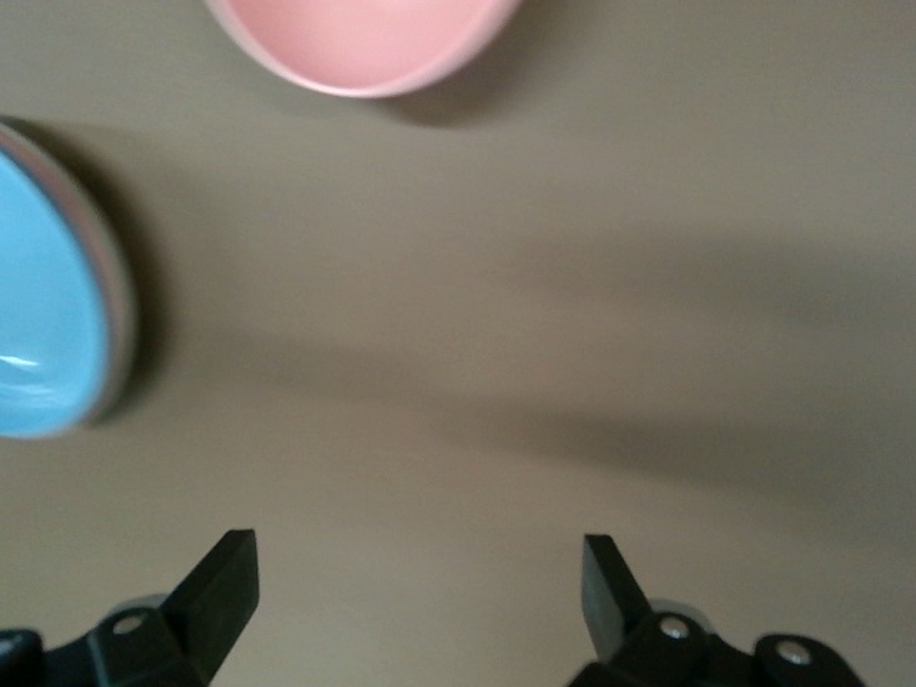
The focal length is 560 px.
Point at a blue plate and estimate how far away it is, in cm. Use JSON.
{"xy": [65, 294], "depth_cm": 31.6}
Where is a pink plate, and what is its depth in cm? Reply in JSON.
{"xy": [358, 49], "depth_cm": 24.7}
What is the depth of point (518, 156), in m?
0.262
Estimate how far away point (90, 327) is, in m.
0.301
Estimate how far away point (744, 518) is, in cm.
29.7
